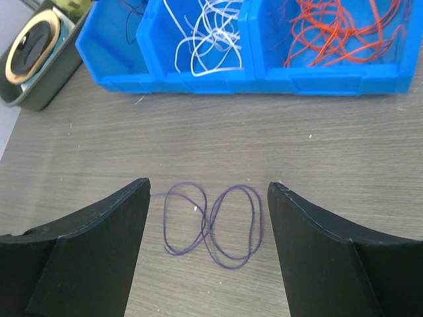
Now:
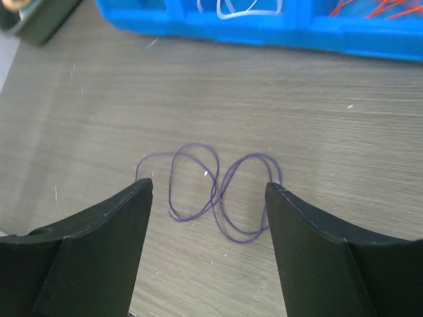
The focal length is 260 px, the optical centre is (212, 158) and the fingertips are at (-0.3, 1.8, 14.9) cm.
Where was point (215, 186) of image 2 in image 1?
[205, 219]
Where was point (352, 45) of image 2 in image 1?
[302, 87]
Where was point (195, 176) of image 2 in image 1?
[186, 212]
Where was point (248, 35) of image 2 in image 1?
[219, 87]
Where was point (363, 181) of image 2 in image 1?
[330, 198]
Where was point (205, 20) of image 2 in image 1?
[182, 79]
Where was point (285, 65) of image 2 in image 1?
[253, 108]
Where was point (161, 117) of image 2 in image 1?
[152, 163]
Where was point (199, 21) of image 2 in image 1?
[177, 79]
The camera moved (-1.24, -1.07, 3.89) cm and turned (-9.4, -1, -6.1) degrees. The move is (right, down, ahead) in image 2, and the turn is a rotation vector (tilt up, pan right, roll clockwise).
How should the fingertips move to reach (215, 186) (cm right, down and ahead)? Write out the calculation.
In image 1: (205, 219)
Lens distortion: small
Corrected for the turn = (205, 219) rotated by (9.4, 1, 6.1) degrees = (206, 175)
Disparity in y = 175 − 186 = -11 px
Pixels from centre = 175 − 158 = 17 px
Depth = (focal length × move down − pixels from centre × move ahead) ÷ disparity = (260 × (-1.07) − 17 × 3.89) ÷ (-11) = (-278.2 − 66.13) ÷ (-11) = -344.33 ÷ (-11) = 31.3 cm
Right of the camera = (x − centre x) × depth ÷ focal length = (215 − 212) × 31.3 ÷ 260 = 0.4 cm
Down from the camera = (y − centre y) × depth ÷ focal length = (186 − 158) × 31.3 ÷ 260 = 3.4 cm
From the fingertips = (right, down, depth) − fingertips = (0.4, 3.4, 31.3) − (-0.3, 1.8, 14.9) = (0.7, 1.6, 16.4) cm
Is that point where the fingertips would close? no
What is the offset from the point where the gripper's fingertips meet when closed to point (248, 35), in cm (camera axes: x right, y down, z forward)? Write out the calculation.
In image 1: (219, 87)
Lens distortion: small
Corrected for the turn = (219, 87) rotated by (9.4, 1, 6.1) degrees = (234, 40)
Disparity in x = 234 − 248 = -14 px
Pixels from centre = 234 − 212 = 22 px
Depth = (focal length × move right − pixels from centre × move ahead) ÷ disparity = (260 × (-1.24) − 22 × 3.89) ÷ (-14) = (-322.4 − 85.58) ÷ (-14) = -407.98 ÷ (-14) = 29.1 cm
Right of the camera = (x − centre x) × depth ÷ focal length = (248 − 212) × 29.1 ÷ 260 = 4.0 cm
Down from the camera = (y − centre y) × depth ÷ focal length = (35 − 158) × 29.1 ÷ 260 = -13.8 cm
From the fingertips = (right, down, depth) − fingertips = (4.0, -13.8, 29.1) − (-0.3, 1.8, 14.9) = (4.3, -15.6, 14.2) cm
Is that point where the fingertips would close? no
